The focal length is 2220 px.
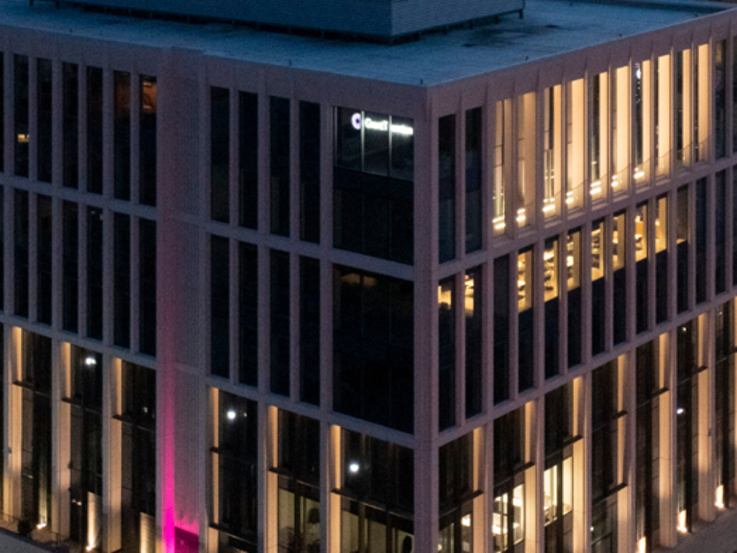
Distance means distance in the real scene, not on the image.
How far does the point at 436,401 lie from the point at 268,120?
11.0 metres

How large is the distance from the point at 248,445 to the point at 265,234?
8.06 metres

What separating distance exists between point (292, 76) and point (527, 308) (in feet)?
37.3

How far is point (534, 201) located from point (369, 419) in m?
9.20

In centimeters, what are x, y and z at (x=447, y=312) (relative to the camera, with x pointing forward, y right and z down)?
(7217, 255, 117)

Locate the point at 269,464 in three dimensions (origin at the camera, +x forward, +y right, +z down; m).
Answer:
(77.13, -3.38, 6.48)

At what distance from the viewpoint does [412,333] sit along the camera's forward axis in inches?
2819

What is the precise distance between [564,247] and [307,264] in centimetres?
915

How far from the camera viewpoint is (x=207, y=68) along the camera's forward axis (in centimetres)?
7567

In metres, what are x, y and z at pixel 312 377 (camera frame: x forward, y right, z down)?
(74.80, -1.87, 3.37)

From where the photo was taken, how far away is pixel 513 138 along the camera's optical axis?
241 feet

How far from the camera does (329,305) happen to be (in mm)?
73505

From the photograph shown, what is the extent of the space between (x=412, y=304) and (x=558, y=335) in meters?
8.04

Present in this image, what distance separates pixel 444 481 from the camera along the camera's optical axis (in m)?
73.8

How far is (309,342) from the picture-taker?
2938 inches

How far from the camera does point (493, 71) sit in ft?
236

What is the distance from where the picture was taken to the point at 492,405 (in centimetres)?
7456

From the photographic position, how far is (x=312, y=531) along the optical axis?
251ft
